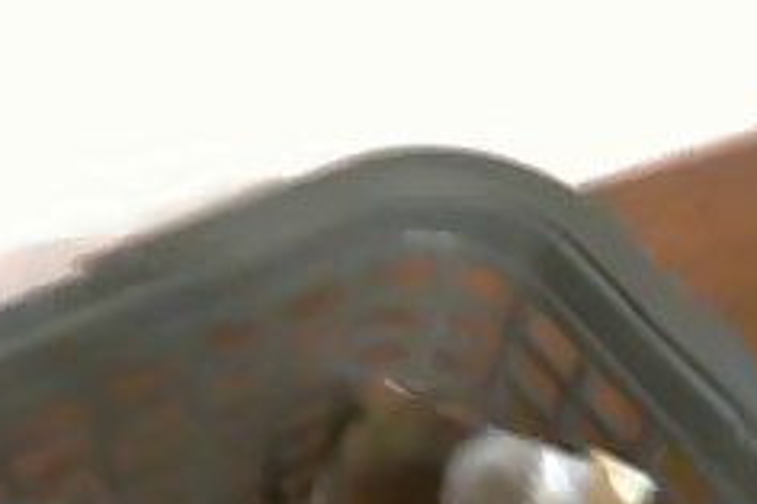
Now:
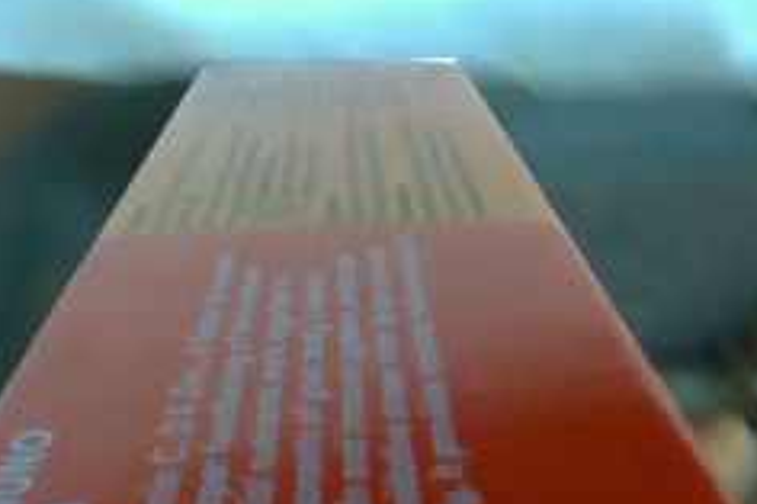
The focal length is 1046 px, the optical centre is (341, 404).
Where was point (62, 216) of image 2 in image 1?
out of view
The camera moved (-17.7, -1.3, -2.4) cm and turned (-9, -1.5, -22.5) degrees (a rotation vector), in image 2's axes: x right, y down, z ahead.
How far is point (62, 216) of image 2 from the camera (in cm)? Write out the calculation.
In image 1: out of view, so can't triangulate
Depth by eye ≈ 57.0 cm
